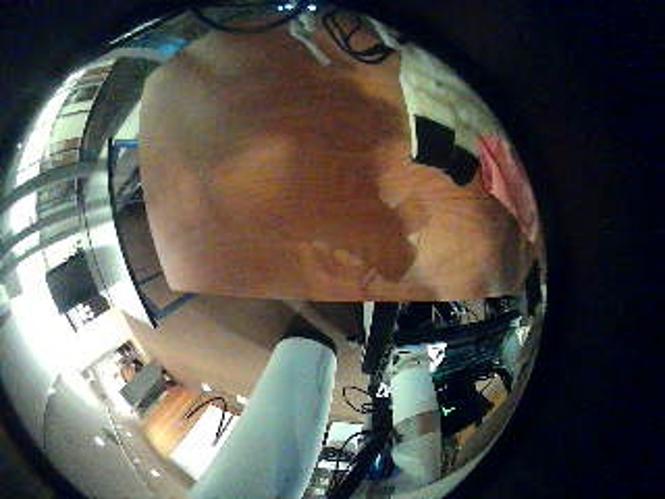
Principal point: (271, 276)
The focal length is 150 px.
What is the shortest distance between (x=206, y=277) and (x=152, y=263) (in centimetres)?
188.9

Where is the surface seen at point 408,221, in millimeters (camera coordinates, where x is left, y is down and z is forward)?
(-145, -58, 123)

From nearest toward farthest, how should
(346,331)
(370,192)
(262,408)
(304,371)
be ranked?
(370,192)
(262,408)
(304,371)
(346,331)

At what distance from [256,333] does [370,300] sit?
4.456ft

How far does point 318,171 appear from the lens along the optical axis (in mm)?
139

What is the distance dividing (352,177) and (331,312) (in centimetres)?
101.5

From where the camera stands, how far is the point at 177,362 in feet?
9.54

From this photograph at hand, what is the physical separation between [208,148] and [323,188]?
0.541 feet

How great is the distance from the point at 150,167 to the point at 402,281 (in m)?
0.45

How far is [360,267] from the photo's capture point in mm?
163

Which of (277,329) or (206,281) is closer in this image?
(206,281)

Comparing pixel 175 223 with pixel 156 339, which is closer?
pixel 175 223

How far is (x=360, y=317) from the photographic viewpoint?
3.084 feet

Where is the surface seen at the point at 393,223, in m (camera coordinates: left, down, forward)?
(-0.129, -0.056, 0.131)

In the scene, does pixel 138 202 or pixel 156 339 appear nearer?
pixel 138 202

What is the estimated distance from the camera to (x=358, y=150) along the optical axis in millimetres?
115

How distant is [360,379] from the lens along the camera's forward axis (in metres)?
1.17

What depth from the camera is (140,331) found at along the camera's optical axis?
3337 mm

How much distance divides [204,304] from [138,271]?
1368 mm

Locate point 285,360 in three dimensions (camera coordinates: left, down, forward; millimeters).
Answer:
(-101, 554, 944)

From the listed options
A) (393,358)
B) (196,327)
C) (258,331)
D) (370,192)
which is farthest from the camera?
(196,327)

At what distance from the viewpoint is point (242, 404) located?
252.3cm

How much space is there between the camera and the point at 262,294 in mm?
229
